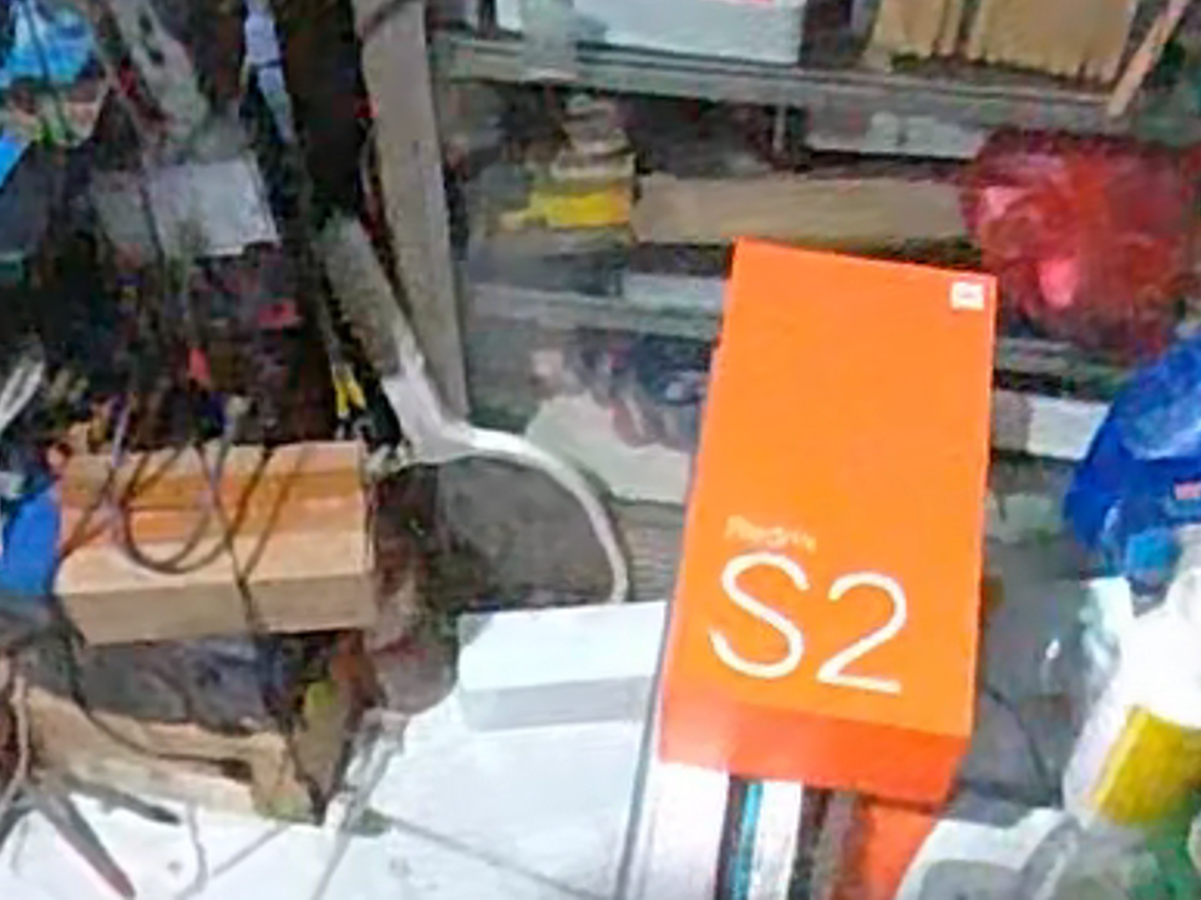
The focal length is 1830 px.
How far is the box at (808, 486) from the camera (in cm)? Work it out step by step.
Edges: (879, 260), (804, 786)
Real size ≈ 17.1 cm
Size in pixels = √((879 − 804)² + (786 − 260)²) = 531 px
Distance = focal length × real size / size in pixels = 1830 × 17.1 / 531 = 58.9 cm
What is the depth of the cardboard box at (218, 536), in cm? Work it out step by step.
Edges: (54, 580), (374, 562)
Real size ≈ 22.1 cm
Size in pixels = √((374 − 54)² + (580 − 562)²) = 321 px
Distance = focal length × real size / size in pixels = 1830 × 22.1 / 321 = 126.0 cm
